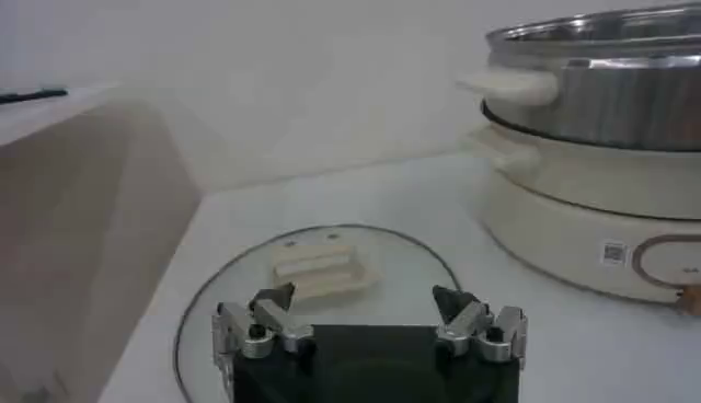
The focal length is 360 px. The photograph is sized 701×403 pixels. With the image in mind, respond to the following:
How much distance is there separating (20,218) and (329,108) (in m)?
0.60

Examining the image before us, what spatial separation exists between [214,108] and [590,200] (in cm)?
54.3

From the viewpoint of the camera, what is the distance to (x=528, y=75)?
0.30 m

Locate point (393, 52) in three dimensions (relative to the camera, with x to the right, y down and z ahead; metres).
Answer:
(0.074, -0.243, 0.584)

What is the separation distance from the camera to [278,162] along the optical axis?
65.4 cm

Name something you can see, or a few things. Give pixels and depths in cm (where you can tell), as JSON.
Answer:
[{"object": "steamer", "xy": [597, 100], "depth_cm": 26.7}, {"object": "glass cover", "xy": [415, 274]}]

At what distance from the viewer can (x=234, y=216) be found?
0.57 meters

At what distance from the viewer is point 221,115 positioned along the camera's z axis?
1.988ft

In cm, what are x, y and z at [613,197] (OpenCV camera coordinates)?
(21.7, -0.4, 29.3)

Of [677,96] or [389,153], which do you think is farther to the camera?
[389,153]

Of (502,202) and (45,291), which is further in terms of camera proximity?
(45,291)

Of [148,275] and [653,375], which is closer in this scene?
[653,375]

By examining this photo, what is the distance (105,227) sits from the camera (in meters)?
0.68

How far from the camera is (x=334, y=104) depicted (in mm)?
614

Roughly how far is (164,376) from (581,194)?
39.9cm

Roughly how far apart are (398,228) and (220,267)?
23.5 centimetres

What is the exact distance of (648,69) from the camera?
242mm

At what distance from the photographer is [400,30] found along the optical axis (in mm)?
569
